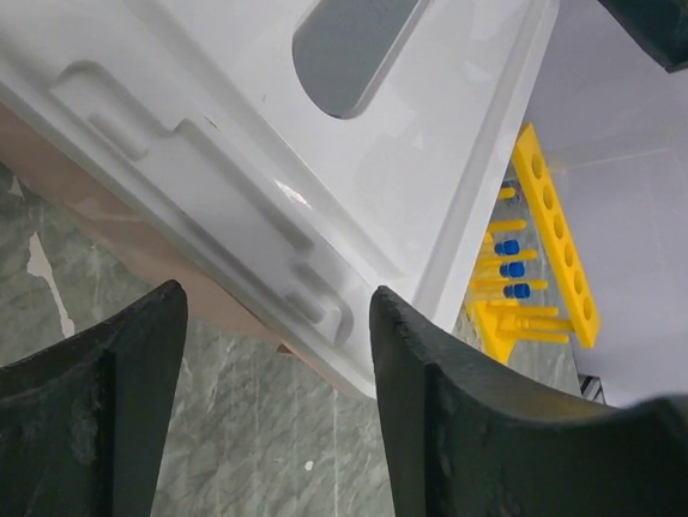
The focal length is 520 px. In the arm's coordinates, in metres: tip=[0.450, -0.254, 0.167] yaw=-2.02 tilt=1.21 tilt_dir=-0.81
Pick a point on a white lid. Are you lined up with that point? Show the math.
White lid: at (132, 40)
Going straight down, the gripper lands at: (260, 294)
Offset right in the picture ≈ -0.049 m
Offset up in the picture ≈ 0.060 m
Picture right, in the arm's axes = (cos(yaw), sin(yaw)) = (cos(-2.02), sin(-2.02)) = (-0.434, -0.901)
Picture up, in the arm's axes = (-sin(yaw), cos(yaw)) = (0.901, -0.434)
Move = offset right * picture right + offset up * picture up = -0.049 * (-0.434, -0.901) + 0.060 * (0.901, -0.434) = (0.075, 0.018) m
New position = tip + move = (0.450, -0.254) + (0.075, 0.018) = (0.525, -0.236) m
Distance to move = sqrt(0.075^2 + 0.018^2) = 0.077 m
Lined up (within 0.02 m)? 0.077 >= 0.02, so no
